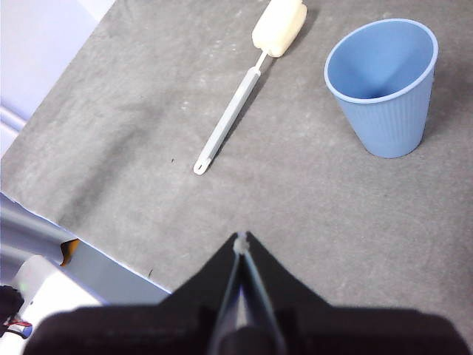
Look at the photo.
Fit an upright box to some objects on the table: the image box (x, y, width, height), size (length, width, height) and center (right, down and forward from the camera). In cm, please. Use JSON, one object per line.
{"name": "blue plastic cup", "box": [324, 18, 114, 140], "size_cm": [8.1, 7.8, 10.5], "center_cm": [13.3, -6.8, 29.8]}

